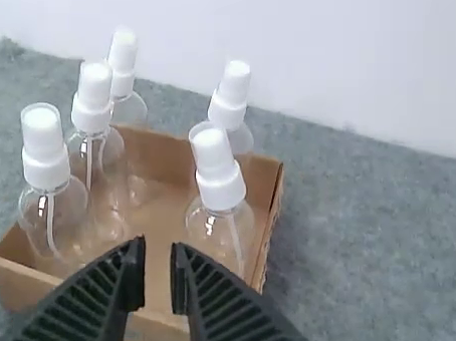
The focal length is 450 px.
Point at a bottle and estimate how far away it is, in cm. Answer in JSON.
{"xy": [53, 200], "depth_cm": 25.6}
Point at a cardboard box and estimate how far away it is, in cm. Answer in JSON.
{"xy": [160, 156], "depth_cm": 39.8}
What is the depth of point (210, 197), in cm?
22.5
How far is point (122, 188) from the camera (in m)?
0.397
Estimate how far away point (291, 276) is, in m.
0.351
